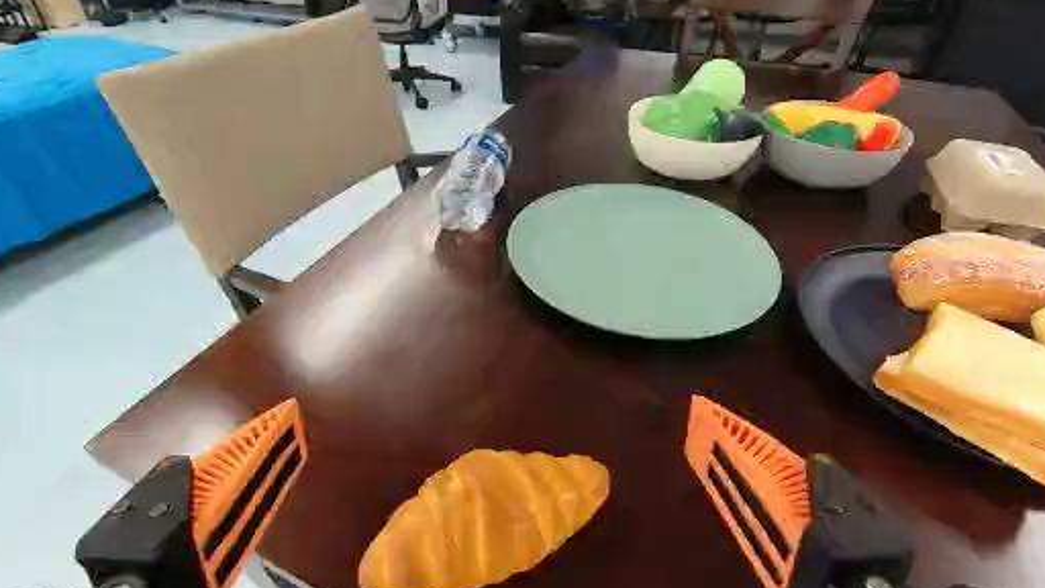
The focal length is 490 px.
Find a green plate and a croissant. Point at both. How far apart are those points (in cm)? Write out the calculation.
Green plate: at (643, 258), depth ≈ 48.6 cm
Croissant: at (484, 523), depth ≈ 24.5 cm
Difference across the image ≈ 21.4 cm
Depth difference = 48.6 - 24.5 = 24.1 cm
Total distance = √(difference across the image² + depth difference²) = √(21.4² + 24.1²) = 32.2 cm
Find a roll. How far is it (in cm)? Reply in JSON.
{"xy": [986, 276], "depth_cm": 38.4}
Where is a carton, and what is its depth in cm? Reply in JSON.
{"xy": [990, 186], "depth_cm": 48.2}
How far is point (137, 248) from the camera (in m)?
1.708
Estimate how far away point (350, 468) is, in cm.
31.4
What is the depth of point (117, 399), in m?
1.217
